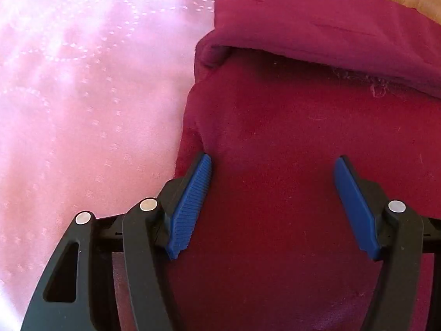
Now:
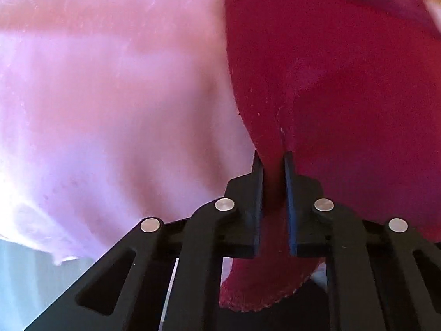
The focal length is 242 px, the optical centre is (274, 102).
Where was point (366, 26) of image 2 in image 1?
[437, 157]
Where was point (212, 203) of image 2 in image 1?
on the gripper
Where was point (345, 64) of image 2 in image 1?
hidden
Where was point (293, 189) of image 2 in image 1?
on the gripper
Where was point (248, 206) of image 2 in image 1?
on the gripper
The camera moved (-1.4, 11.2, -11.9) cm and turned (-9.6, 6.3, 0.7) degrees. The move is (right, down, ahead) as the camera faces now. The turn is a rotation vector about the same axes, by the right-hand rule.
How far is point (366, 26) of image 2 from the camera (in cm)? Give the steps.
Match in image 1: (437, 157)
Lens distortion: too large to triangulate
Depth ≈ 28.4 cm
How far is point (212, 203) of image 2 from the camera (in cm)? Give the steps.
Match in image 1: it moves with the camera, so can't triangulate
Depth ≈ 7.7 cm
